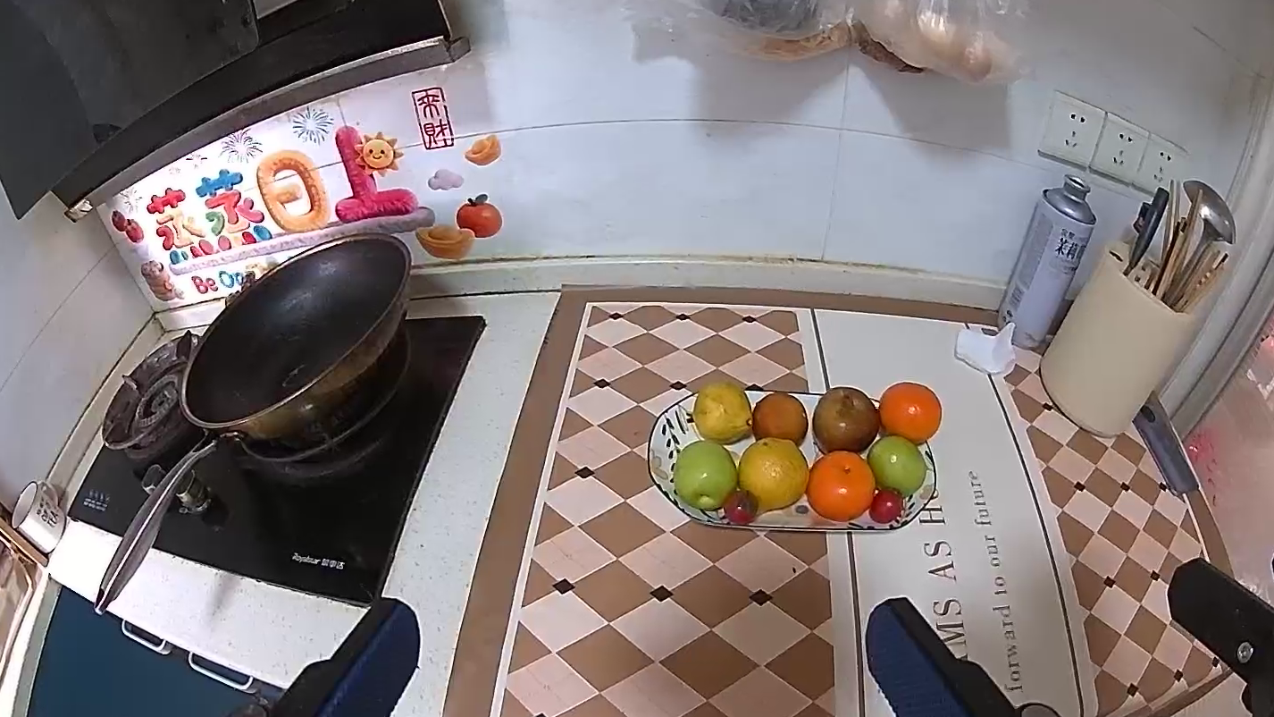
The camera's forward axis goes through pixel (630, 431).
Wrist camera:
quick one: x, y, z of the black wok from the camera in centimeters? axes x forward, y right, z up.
(59.1, -44.0, 12.4)

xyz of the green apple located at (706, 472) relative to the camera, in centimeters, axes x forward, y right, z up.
(45.6, 5.8, -2.7)

